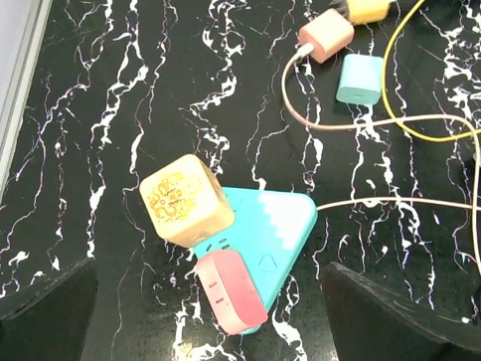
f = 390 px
- Hit the teal socket block at (360, 79) from its left side, as seen in the image: would it move toward the picture's middle?
- No
- If the arm on the image's right takes whichever of the two is further right, which does it take, the beige block at (188, 206) or the teal triangular power strip?
- The teal triangular power strip
- Starting above the beige block at (188, 206), does the gripper need to move right in the image to reach the teal triangular power strip?
- Yes
- For a loop over y counting down from height-1 in top-left-origin pixel coordinates, which is reached first, the teal triangular power strip or the teal socket block at (360, 79)?
- The teal triangular power strip
- After a top-bottom mirror of this image, would the teal socket block at (360, 79) sit in the left or right half?
- Right
